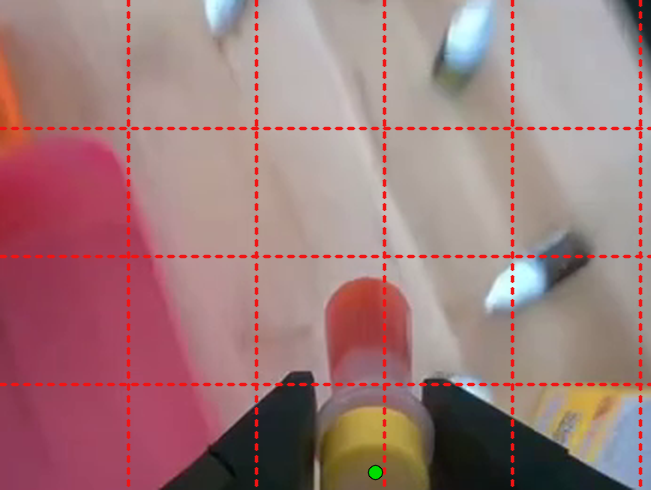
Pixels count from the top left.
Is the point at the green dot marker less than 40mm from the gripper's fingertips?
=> yes
